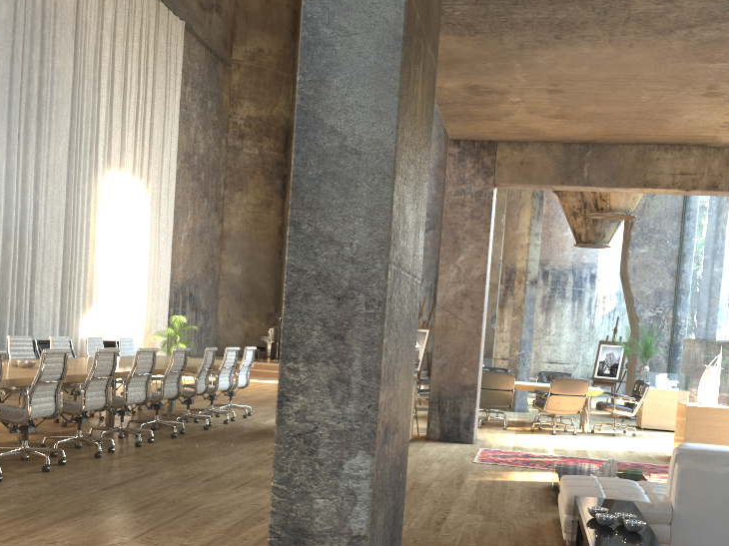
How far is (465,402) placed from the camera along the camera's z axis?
36.7 feet

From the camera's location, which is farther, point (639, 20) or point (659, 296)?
point (659, 296)

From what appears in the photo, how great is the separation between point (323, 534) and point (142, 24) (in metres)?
18.7

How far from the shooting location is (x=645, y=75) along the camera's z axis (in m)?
8.38

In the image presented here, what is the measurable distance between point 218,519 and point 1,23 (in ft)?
40.0

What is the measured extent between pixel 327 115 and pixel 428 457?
645 centimetres

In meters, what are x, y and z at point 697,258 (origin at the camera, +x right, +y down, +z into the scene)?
(21.19, -0.88, 56.80)

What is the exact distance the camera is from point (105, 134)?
742 inches

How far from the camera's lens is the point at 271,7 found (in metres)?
27.3

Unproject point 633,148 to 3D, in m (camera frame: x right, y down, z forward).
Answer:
(3.28, -1.50, 11.07)

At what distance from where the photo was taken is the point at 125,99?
19680mm

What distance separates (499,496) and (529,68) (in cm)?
391

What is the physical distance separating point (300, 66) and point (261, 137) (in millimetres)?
23578

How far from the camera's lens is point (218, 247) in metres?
26.1

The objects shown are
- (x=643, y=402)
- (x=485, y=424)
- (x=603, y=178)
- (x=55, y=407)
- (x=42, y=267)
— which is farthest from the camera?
(x=42, y=267)

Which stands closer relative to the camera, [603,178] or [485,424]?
[603,178]

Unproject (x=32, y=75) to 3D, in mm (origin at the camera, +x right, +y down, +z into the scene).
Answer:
(-5879, -3455, 16117)

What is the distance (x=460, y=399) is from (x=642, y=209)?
7.83m

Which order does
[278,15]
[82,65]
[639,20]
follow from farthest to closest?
[278,15]
[82,65]
[639,20]

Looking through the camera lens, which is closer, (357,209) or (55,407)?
(357,209)

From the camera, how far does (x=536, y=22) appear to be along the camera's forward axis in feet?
23.8

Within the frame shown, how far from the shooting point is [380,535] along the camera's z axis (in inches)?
155

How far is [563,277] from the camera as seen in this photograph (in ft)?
79.6
